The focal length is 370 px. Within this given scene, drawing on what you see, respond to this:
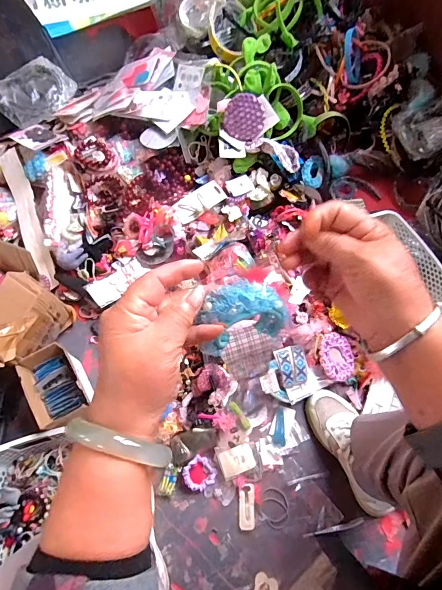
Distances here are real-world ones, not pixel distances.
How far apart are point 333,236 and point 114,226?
28.41 inches

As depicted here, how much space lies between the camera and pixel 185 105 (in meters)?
0.92

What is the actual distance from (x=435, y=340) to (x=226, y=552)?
626mm

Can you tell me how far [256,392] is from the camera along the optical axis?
0.74 m

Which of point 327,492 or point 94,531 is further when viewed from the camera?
point 327,492

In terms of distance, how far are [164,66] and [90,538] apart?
108.4cm

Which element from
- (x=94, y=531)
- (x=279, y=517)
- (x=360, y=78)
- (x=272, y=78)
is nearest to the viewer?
(x=94, y=531)

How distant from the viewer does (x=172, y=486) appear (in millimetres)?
704

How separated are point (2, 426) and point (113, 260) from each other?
42.2cm

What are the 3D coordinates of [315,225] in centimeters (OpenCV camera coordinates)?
(7.6, -5.6, 29.7)

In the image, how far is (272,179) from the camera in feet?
3.06

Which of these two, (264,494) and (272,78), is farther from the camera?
(272,78)

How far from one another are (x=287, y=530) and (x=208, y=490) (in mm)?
161

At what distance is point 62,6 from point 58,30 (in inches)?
4.19

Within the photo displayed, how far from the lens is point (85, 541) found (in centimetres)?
22.0

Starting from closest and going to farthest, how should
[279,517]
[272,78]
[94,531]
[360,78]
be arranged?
[94,531]
[279,517]
[272,78]
[360,78]

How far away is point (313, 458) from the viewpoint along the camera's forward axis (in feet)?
2.41

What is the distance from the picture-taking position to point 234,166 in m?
0.93

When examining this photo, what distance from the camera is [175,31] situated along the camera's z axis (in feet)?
3.45

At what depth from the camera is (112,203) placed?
35.23 inches

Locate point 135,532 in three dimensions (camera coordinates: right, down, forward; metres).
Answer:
(-0.054, 0.149, 0.231)

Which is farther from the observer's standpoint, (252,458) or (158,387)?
(252,458)

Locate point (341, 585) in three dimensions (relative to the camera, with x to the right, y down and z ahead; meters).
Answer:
(0.112, 0.271, 0.344)
